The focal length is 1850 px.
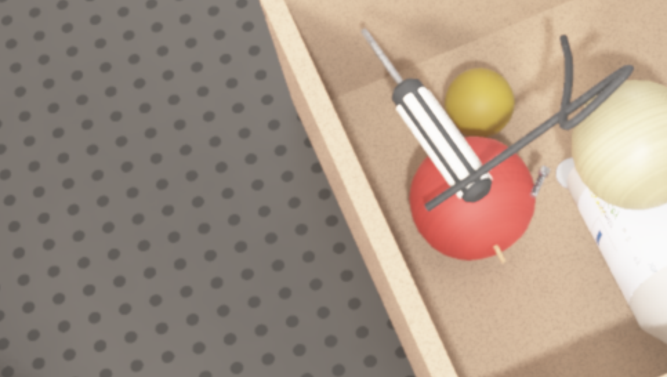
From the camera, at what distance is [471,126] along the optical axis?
1041mm

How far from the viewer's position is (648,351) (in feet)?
3.253

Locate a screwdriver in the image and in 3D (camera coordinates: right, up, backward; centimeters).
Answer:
(435, 130), at (5.3, 3.0, -96.9)

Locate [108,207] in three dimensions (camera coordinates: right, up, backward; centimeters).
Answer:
(-13.1, -1.1, -108.4)

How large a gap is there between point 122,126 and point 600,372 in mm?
323

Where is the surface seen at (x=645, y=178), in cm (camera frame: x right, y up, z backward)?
(15.5, 0.5, -92.0)

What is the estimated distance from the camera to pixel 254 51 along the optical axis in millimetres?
1119

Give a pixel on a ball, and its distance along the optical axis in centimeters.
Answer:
[479, 102], 103.4 centimeters

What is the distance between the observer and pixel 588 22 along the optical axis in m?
1.091

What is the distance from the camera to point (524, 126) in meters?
1.066

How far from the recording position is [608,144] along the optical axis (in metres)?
0.921

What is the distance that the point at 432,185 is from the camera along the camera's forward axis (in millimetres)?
986

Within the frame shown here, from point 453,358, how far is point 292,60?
0.185m

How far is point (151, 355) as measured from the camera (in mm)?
1036
